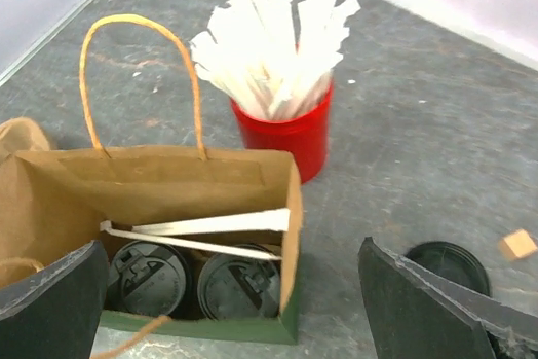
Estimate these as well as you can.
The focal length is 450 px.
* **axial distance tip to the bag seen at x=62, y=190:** 166 mm
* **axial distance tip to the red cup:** 265 mm
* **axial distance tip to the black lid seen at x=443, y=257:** 166 mm
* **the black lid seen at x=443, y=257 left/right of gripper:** Right
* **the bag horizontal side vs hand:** Left
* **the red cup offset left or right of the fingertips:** Right: 62 mm
